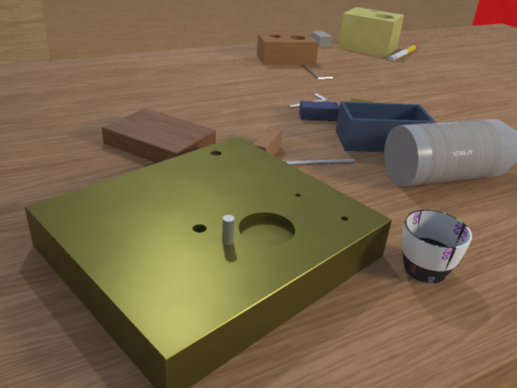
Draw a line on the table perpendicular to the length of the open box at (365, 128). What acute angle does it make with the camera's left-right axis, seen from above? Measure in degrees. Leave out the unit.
84
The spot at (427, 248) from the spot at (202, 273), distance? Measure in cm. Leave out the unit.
16.0
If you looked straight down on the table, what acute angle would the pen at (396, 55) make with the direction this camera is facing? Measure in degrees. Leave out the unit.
35
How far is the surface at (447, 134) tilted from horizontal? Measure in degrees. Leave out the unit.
26
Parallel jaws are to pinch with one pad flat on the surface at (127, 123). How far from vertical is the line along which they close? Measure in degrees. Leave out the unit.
0
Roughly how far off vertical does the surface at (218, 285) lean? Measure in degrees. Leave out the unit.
90
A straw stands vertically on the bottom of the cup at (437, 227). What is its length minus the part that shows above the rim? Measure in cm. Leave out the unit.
3.7
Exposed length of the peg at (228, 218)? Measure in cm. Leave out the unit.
2.0
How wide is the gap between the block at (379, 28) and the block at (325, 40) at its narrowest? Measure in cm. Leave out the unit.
1.4
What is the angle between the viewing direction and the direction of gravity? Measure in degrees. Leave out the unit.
58
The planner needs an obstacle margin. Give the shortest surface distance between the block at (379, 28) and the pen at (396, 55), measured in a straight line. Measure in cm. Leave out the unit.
1.0
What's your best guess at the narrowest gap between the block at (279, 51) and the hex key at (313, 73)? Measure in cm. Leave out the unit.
0.5
